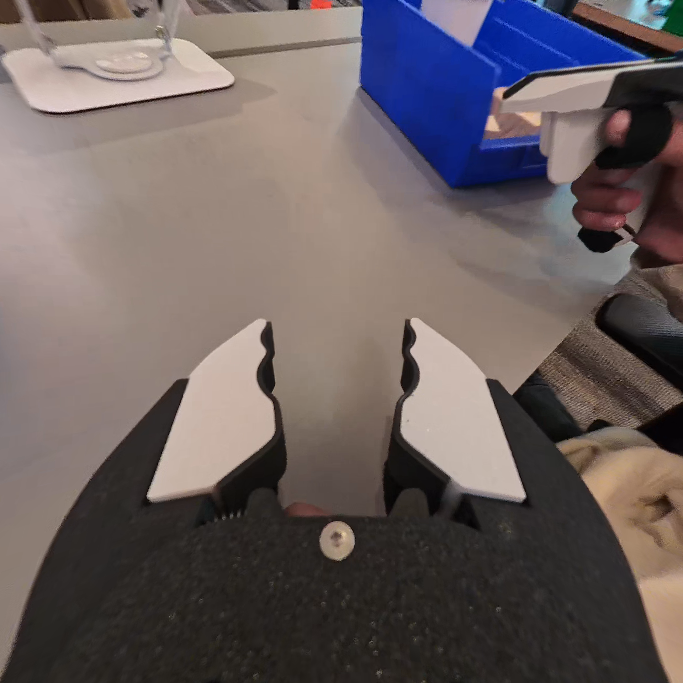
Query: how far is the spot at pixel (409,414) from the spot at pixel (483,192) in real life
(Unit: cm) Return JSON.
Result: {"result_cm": 33.7}
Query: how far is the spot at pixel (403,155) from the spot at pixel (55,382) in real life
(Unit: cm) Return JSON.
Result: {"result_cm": 38.5}
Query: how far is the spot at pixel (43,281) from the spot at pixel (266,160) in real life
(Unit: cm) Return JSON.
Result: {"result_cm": 22.3}
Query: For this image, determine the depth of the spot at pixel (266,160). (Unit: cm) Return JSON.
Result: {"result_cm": 30.3}
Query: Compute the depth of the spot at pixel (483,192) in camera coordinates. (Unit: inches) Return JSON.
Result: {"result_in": 12.6}
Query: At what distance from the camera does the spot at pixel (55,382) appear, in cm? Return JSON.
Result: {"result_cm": 16.6}
